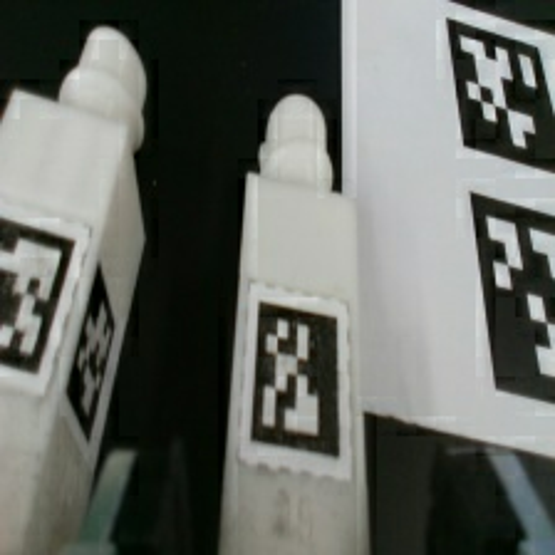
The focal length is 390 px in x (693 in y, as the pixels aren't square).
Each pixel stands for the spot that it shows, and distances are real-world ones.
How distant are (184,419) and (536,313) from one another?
0.126 meters

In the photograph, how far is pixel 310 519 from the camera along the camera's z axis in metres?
0.079

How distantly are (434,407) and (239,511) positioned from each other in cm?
7.5

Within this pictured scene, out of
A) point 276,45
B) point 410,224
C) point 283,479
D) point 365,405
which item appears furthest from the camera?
point 276,45

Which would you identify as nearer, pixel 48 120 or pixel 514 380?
pixel 48 120

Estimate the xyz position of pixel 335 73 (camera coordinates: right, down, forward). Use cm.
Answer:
(2.3, -4.9, 16.9)

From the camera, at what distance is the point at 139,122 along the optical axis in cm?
12.2

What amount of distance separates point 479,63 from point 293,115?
0.111 meters

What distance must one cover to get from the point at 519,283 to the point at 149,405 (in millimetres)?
133

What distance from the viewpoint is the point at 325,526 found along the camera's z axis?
7.9 centimetres

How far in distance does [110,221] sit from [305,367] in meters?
0.053

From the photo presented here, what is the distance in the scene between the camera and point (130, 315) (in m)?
0.120

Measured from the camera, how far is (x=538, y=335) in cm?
14.1

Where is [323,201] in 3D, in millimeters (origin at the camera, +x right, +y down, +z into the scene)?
(11, -11, 105)

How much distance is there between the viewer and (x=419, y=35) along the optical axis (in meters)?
0.184

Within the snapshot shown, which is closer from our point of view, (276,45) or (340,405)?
(340,405)

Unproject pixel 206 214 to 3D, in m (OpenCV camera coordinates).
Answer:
(-0.026, -0.012, 0.137)

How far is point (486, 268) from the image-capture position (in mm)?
147

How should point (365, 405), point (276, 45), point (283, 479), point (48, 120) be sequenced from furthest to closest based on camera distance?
point (276, 45) > point (365, 405) > point (48, 120) > point (283, 479)

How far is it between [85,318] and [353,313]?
0.205 feet

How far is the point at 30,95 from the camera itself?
102 millimetres

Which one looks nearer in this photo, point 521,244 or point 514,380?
point 514,380

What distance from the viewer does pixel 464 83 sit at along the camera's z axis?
0.178 meters
